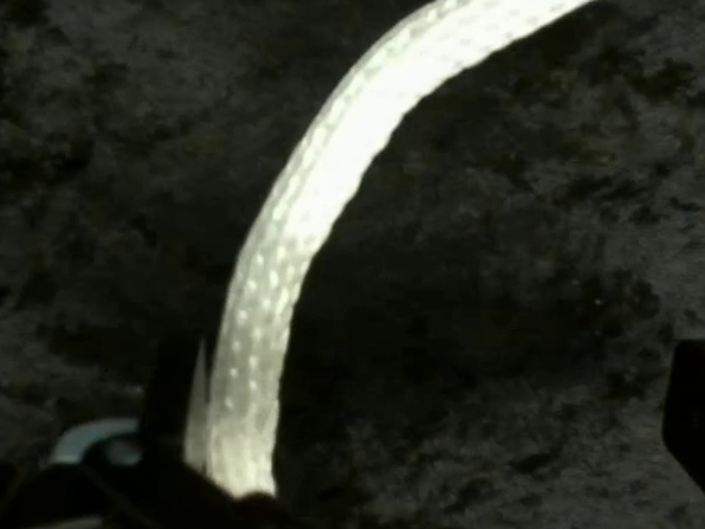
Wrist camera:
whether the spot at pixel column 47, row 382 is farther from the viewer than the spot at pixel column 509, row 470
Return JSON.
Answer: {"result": false}
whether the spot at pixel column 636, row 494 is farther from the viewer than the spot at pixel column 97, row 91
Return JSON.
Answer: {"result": true}
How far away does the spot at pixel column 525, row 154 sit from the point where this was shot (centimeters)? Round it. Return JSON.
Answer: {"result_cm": 18}
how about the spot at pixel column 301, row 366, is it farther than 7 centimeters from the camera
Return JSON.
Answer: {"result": true}
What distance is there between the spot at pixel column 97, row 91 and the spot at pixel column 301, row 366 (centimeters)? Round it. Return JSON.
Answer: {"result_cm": 7}
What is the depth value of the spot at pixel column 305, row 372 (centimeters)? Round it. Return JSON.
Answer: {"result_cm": 18}
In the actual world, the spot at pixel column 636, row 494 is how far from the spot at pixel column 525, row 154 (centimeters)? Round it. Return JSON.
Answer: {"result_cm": 8}
